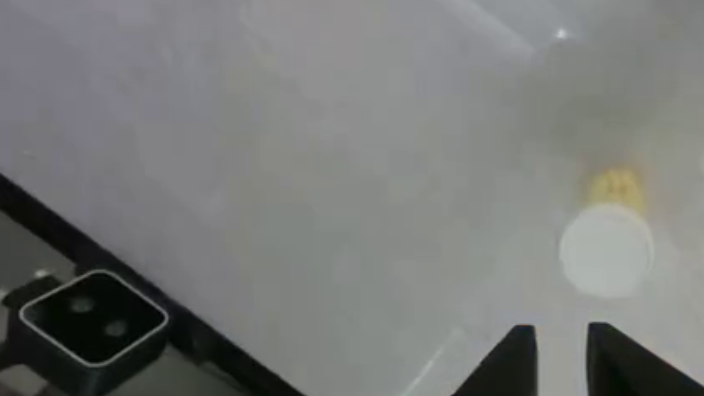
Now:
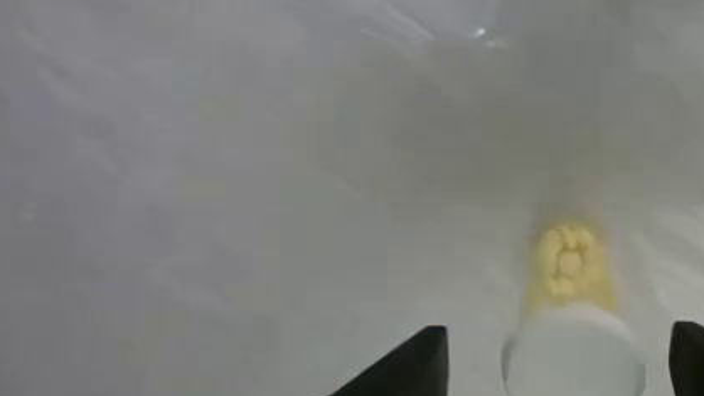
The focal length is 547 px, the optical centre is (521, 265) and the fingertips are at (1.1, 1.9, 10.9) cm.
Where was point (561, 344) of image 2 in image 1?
[603, 232]
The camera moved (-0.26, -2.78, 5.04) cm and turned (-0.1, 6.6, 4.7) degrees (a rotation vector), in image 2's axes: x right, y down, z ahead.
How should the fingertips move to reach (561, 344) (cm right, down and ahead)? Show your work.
Same point in image 1: (603, 232)
Lens distortion: small
With the camera's turn undone = (603, 232) rotated by (0.1, -6.6, -4.7) degrees = (536, 227)
Parallax in y = 227 - 344 = -117 px
Pixels from centre = 227 - 265 = -38 px
Depth = (focal length · move down - pixels from centre · move ahead) / parallax = (547 · (-2.78) - (-38) · 5.04) / (-117) = (-1520.66 - (-191.52)) / (-117) = -1329.14 / (-117) = 11.4 cm
Right of the camera = (x - centre x) · depth / focal length = (561 - 521) · 11.4 / 547 = 0.8 cm
Down from the camera = (y - centre y) · depth / focal length = (344 - 265) · 11.4 / 547 = 1.6 cm
From the fingertips = (right, down, depth) - fingertips = (0.8, 1.6, 11.4) - (1.1, 1.9, 10.9) = (-0.3, -0.3, 0.5) cm
Between the fingers? maybe
